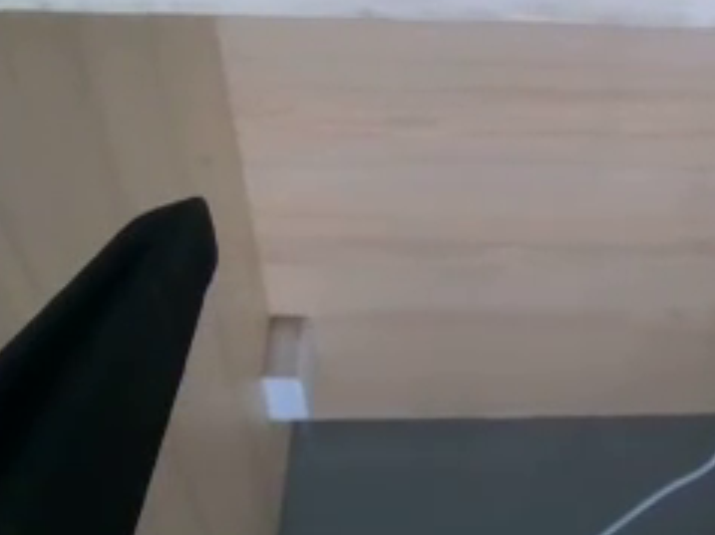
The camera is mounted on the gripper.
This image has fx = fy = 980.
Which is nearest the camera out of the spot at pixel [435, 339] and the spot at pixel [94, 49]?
spot at pixel [94, 49]

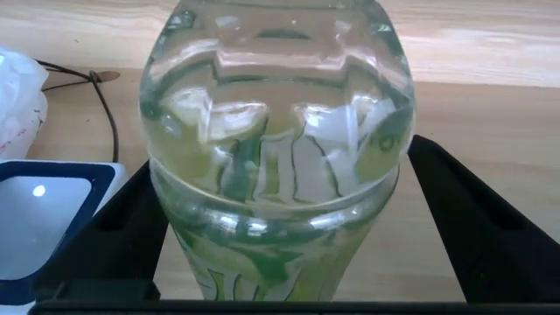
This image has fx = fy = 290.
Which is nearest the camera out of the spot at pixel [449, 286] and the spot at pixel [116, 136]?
spot at pixel [449, 286]

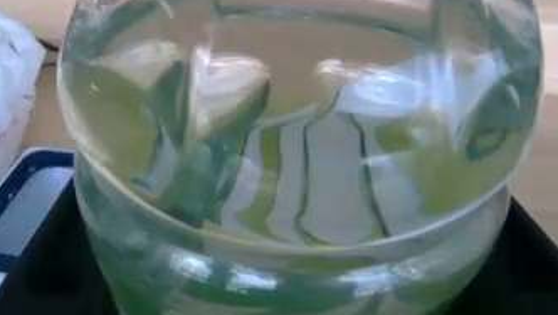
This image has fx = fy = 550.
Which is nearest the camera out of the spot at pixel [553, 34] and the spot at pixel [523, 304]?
spot at pixel [523, 304]

